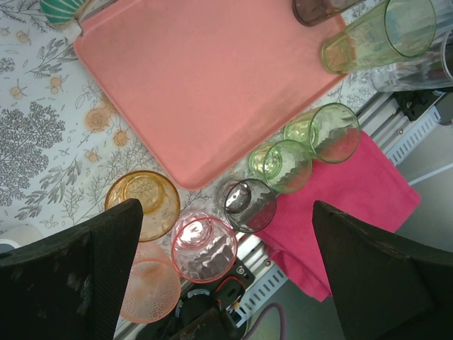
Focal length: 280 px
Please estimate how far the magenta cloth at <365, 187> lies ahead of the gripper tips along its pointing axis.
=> 19.6 centimetres.
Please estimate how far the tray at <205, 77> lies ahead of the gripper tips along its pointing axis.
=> 28.6 centimetres.
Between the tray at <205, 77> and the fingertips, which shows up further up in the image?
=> The tray at <205, 77>.
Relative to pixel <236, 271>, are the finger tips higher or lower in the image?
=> Higher.
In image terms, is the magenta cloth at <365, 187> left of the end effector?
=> No.
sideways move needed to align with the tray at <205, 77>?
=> 3.2 centimetres left.
